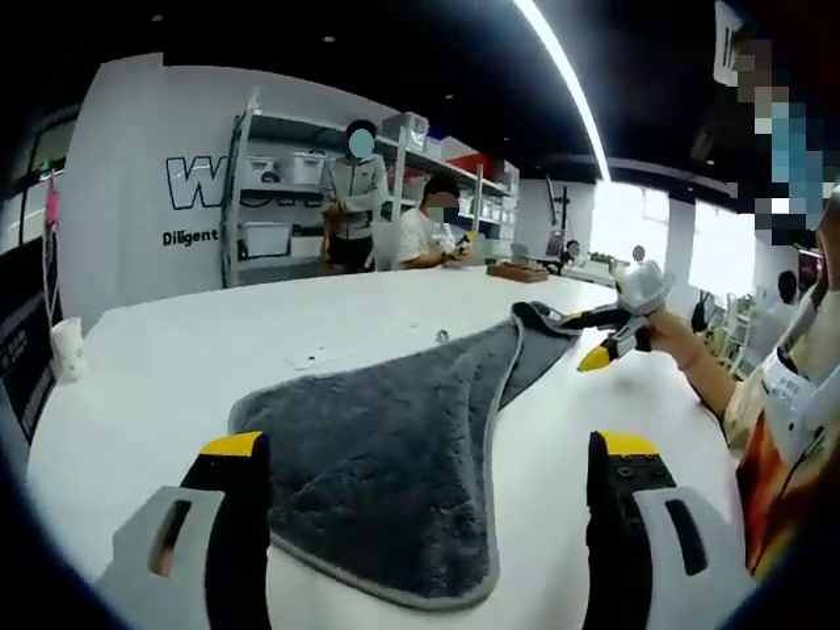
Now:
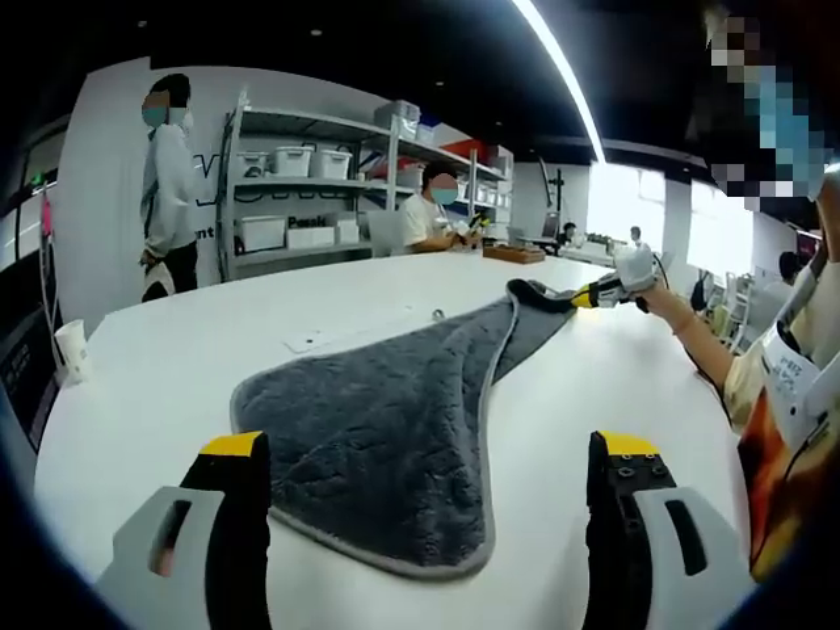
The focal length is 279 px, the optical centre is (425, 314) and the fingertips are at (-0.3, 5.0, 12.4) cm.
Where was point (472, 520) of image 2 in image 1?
[477, 553]
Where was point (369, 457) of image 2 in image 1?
[374, 487]
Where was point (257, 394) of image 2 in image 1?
[258, 412]
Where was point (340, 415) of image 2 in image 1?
[344, 441]
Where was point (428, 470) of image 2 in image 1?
[434, 503]
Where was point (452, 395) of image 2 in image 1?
[458, 426]
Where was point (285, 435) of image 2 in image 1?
[287, 459]
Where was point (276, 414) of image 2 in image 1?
[277, 435]
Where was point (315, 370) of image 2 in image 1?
[318, 391]
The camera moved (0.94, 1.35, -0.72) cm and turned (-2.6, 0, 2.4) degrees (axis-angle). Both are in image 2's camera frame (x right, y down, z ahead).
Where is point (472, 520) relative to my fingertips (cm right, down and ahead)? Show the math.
Same point in image 1: (477, 553)
Lens distortion: too large to triangulate
Depth by eye ≈ 14.0 cm
Right of the camera ≈ 3.0 cm
Down from the camera ≈ 13.2 cm
Offset = (right, down, depth) - fingertips = (3.0, 13.2, 14.0) - (-0.3, 5.0, 12.4) = (3.3, 8.2, 1.6) cm
If I closed now, would that point be between the fingertips? no
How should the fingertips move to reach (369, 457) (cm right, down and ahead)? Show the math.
Same point in image 1: (374, 487)
Lens distortion: too large to triangulate
Depth by eye ≈ 18.6 cm
Right of the camera ≈ -4.2 cm
Down from the camera ≈ 10.7 cm
Offset = (right, down, depth) - fingertips = (-4.2, 10.7, 18.6) - (-0.3, 5.0, 12.4) = (-3.9, 5.7, 6.2) cm
If I closed now, would that point be between the fingertips? no
